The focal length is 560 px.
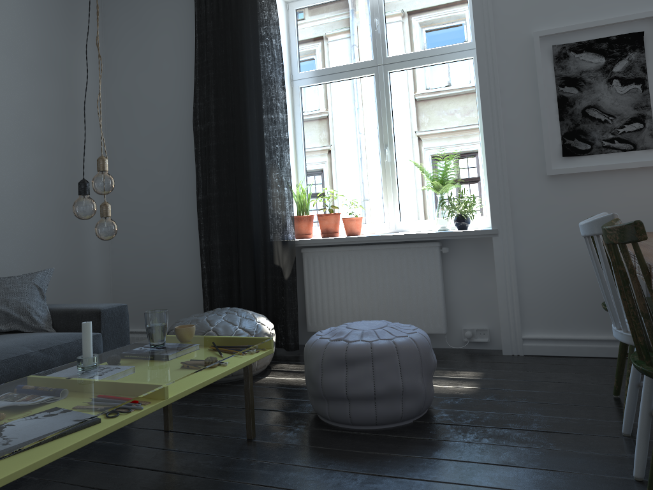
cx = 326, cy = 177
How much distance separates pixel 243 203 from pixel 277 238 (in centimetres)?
37

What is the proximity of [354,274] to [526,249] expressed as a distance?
3.77 ft

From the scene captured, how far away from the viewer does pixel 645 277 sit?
54.5 inches

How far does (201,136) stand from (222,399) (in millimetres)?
2036

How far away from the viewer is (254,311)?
159 inches

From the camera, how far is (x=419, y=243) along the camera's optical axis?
3726 millimetres

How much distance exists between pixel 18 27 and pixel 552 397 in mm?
4195

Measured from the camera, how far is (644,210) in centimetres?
321

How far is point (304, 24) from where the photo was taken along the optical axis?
4666 mm

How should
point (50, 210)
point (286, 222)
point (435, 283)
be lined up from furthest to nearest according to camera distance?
1. point (50, 210)
2. point (286, 222)
3. point (435, 283)

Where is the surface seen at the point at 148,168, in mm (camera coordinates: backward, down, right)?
(-4610, -76, -1458)

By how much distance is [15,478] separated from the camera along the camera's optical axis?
1268mm

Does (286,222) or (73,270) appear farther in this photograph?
(73,270)

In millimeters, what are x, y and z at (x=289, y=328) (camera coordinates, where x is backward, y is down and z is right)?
(-3849, 1034, -256)

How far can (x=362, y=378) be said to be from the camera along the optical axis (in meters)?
2.34

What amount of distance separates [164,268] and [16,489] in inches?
100

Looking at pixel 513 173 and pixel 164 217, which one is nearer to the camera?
pixel 513 173

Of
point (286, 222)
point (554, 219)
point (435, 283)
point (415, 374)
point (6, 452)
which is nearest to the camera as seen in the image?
point (415, 374)

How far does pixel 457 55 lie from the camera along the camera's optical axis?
4146 mm

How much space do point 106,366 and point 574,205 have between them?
7782 millimetres

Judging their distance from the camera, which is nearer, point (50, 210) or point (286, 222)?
point (286, 222)

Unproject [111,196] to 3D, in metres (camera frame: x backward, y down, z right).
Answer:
(-4.75, 0.16, -1.82)

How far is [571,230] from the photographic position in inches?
132
